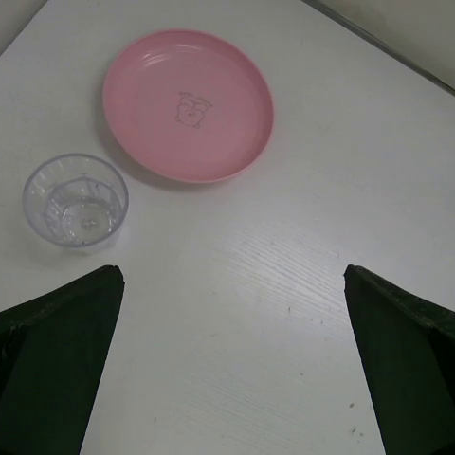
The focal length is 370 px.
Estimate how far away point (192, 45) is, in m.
0.47
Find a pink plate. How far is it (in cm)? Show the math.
Position in the image: (189, 108)
Endpoints: (111, 67), (266, 144)
Span in the image = √((266 − 111)² + (144 − 67)²) = 173 px
Real span ≈ 20.2 cm
Depth = focal length × real span ÷ span in the image = 370 × 20.2 ÷ 173 = 43.2 cm
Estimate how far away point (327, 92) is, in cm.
51.7
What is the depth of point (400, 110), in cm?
54.4
